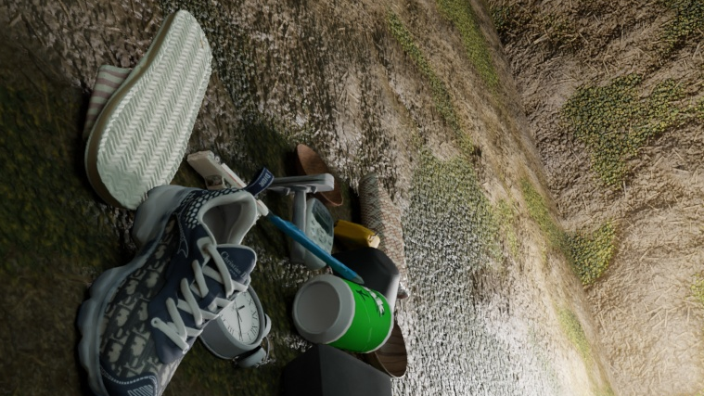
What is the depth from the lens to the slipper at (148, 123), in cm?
88.8
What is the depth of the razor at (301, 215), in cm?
111.8
